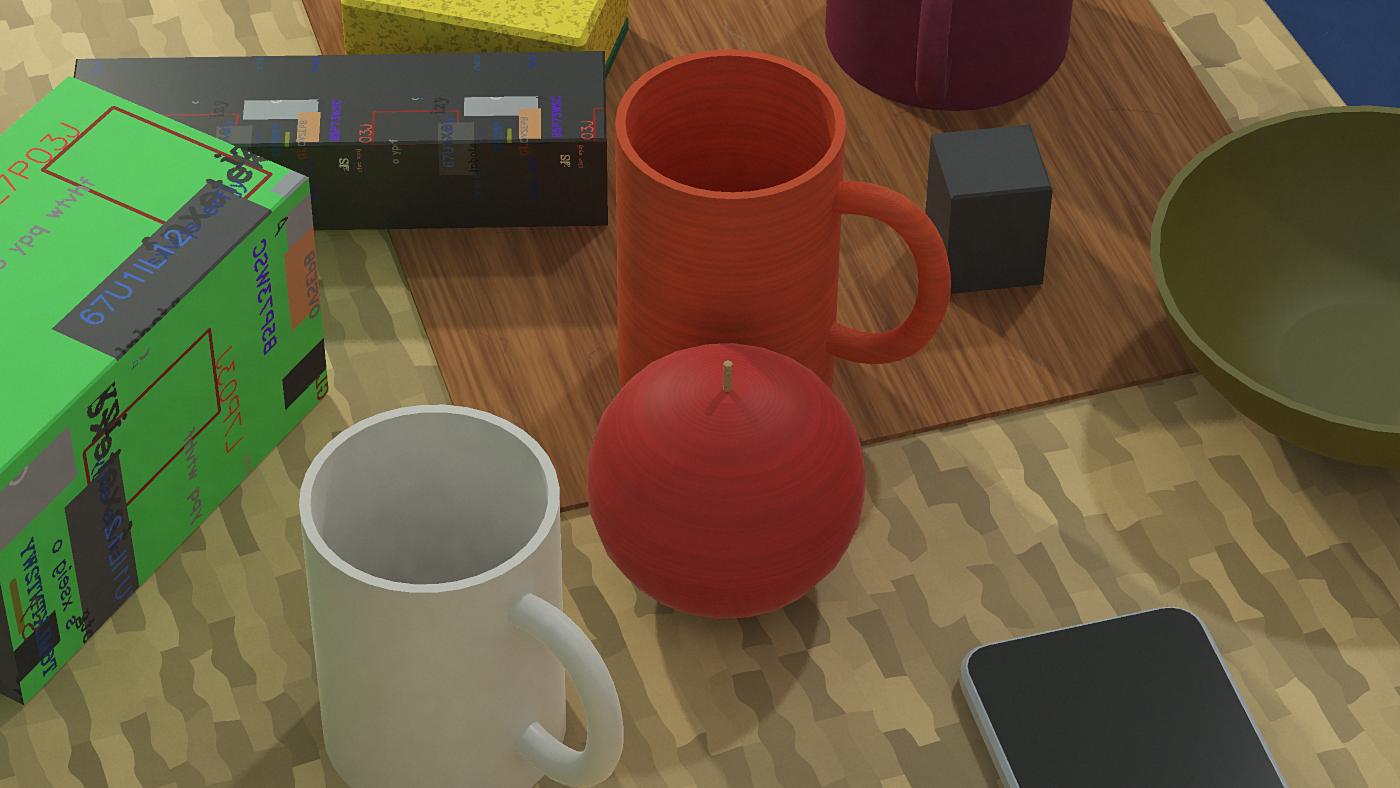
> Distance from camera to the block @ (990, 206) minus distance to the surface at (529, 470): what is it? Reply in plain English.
The range offset of the block @ (990, 206) beyond the surface at (529, 470) is 0.150 m.
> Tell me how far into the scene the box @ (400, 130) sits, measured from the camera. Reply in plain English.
The photo places the box @ (400, 130) at a depth of 1.152 m.
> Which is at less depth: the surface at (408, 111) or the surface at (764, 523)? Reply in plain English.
The surface at (408, 111) and the surface at (764, 523) differ in depth, and the closer of them is the surface at (764, 523).
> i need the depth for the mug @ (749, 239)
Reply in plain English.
The distance between the lens and the mug @ (749, 239) is 1.044 m.
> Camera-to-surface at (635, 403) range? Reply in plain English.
From the lens, the surface at (635, 403) is about 1.024 m away.
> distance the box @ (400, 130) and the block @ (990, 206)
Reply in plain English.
The straight-line distance between the box @ (400, 130) and the block @ (990, 206) is 0.194 m.
